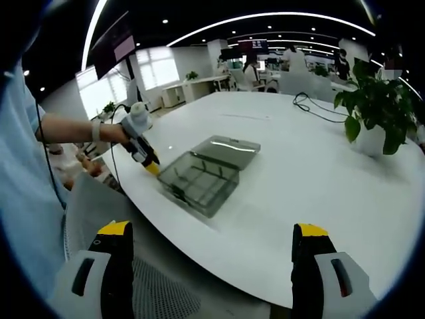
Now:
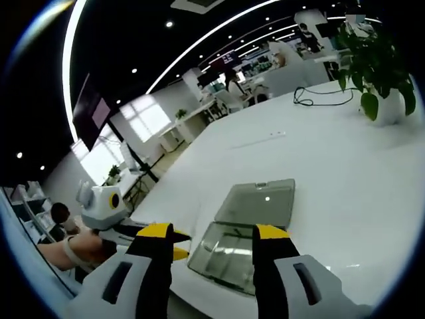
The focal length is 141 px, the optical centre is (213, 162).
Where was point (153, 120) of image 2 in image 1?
[162, 72]
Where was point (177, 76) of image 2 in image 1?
[203, 40]
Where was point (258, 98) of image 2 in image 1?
[268, 90]
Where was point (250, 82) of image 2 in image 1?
[269, 74]
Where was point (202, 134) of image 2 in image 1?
[203, 98]
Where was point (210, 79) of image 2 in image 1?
[232, 55]
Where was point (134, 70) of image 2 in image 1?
[165, 21]
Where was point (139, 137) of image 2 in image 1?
[144, 84]
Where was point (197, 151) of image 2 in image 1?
[194, 108]
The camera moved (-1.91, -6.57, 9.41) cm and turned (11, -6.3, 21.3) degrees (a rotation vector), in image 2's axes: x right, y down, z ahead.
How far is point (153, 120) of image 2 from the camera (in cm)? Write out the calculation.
Match in image 1: (162, 72)
Lens distortion: too large to triangulate
Estimated depth ≈ 483.8 cm
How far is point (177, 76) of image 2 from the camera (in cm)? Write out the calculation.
Match in image 1: (203, 40)
Lens distortion: too large to triangulate
Estimated depth ≈ 501.5 cm
